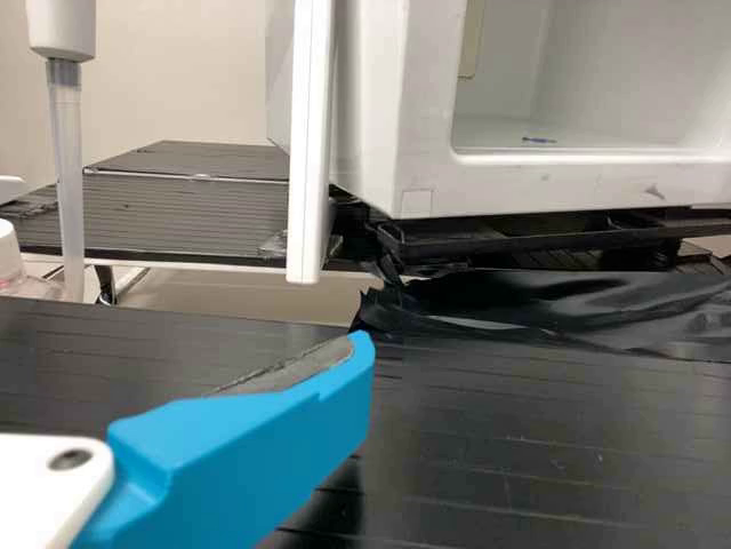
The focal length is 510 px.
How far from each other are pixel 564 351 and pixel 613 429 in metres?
0.056

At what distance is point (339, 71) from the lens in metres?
0.317

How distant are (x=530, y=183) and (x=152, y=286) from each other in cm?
25.8

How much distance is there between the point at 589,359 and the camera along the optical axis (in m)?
0.242

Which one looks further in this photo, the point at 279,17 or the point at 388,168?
the point at 279,17

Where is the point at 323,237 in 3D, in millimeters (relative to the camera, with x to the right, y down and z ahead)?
(-25, -22, 315)

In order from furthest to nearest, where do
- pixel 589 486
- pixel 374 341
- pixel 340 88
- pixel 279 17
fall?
pixel 279 17 → pixel 340 88 → pixel 374 341 → pixel 589 486

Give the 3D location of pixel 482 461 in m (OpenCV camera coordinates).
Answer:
(0.040, 0.064, 0.176)

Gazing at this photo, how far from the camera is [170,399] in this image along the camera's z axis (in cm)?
20.2

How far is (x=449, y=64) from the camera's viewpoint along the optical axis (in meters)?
0.265

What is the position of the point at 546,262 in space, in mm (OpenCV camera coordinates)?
(128, -8, 363)

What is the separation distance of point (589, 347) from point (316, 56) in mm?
214

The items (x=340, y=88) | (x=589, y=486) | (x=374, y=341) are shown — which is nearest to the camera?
(x=589, y=486)

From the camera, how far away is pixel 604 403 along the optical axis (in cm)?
21.1

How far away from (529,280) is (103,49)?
1.038m

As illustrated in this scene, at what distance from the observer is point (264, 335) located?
0.251m

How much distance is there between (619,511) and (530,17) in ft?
1.767

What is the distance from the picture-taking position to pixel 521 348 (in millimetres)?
248

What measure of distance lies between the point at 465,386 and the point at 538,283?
5.58 inches

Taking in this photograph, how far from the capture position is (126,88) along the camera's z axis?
105.5cm

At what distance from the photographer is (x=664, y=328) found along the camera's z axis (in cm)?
30.1

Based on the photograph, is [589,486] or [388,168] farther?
[388,168]

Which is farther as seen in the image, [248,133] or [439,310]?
[248,133]
